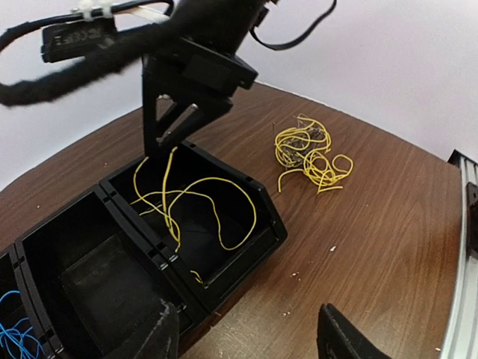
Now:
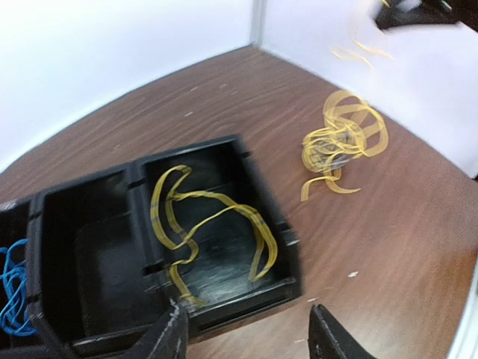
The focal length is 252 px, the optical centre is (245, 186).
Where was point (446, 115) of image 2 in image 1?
[408, 107]
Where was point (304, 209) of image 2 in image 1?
[279, 197]
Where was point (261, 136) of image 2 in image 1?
[236, 144]
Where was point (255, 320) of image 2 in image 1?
[241, 296]
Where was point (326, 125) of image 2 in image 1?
[295, 129]
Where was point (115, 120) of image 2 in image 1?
[104, 142]
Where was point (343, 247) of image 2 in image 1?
[320, 226]
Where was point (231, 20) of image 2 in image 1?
hidden
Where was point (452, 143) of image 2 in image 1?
[419, 132]
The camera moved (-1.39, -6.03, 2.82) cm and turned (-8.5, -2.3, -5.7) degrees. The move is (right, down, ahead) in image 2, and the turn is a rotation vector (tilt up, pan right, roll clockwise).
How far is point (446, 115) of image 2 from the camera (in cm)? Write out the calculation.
Match in image 1: (408, 107)
Lens distortion: too large to triangulate
Estimated depth: about 41.3 cm
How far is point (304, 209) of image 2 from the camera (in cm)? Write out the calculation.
Match in image 1: (279, 197)
Lens distortion: small
Corrected for the turn = (279, 197) rotated by (8.5, 2.3, 5.7) degrees = (290, 163)
Shift in y = 163 - 209 = -46 px
Pixels from centre = 163 - 186 = -23 px
Depth = (focal length * move down - pixels from centre * move ahead) / shift = (252 * (-6.03) - (-23) * 2.82) / (-46) = (-1519.56 - (-64.86)) / (-46) = -1454.7 / (-46) = 31.6 cm
